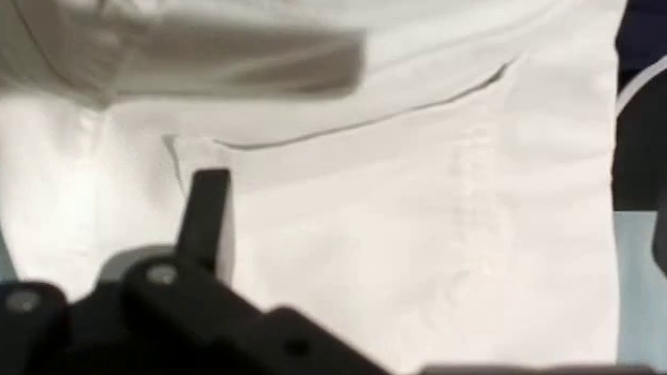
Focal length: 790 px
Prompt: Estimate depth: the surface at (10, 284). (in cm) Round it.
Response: 11 centimetres

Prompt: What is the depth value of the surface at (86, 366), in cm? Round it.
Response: 11 centimetres

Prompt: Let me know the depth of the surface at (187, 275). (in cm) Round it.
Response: 12 centimetres

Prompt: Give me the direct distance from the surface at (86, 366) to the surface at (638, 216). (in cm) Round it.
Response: 43 centimetres

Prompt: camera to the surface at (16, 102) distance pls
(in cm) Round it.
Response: 22 centimetres

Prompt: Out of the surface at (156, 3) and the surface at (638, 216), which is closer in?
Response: the surface at (156, 3)

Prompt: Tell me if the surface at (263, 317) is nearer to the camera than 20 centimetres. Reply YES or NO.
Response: YES

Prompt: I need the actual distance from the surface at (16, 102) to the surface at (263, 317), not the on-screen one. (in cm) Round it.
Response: 15 centimetres

